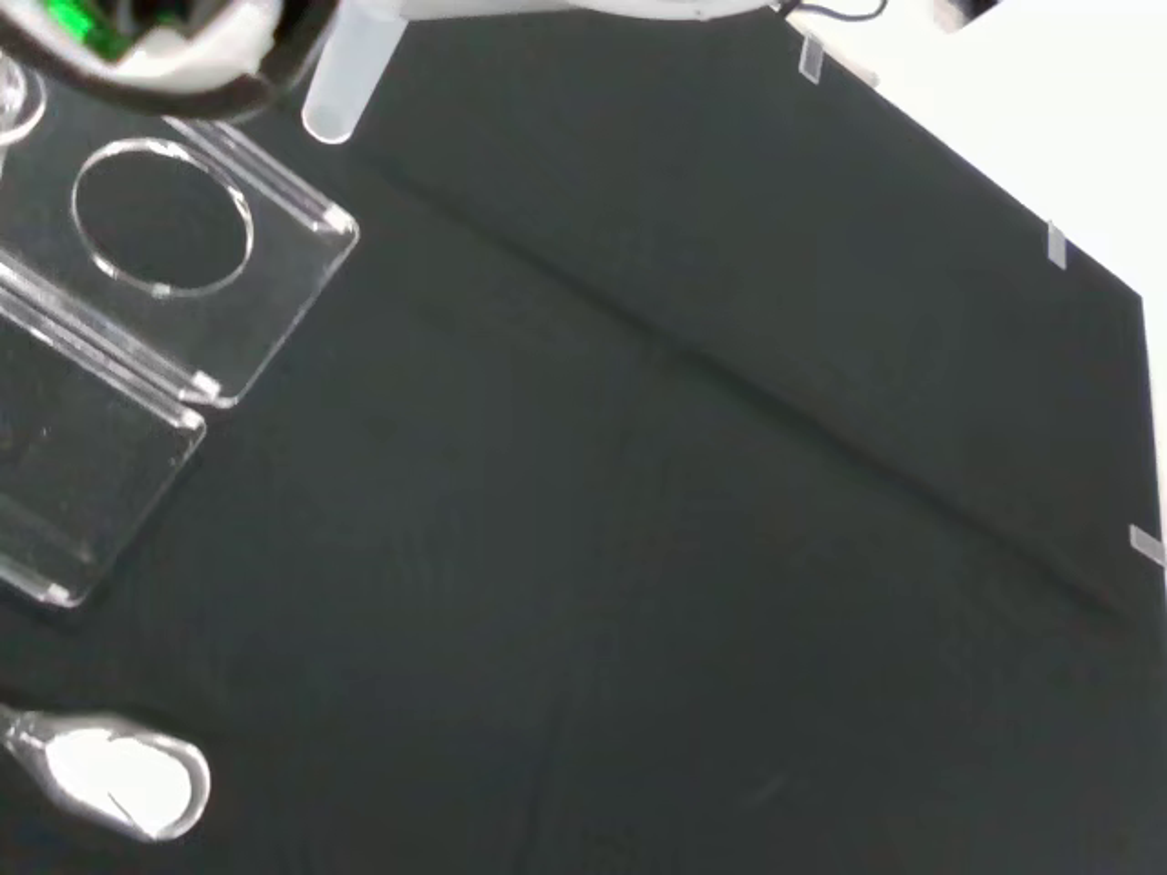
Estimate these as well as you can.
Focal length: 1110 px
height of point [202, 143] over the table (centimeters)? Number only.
0.0
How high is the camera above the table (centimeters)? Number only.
45.4
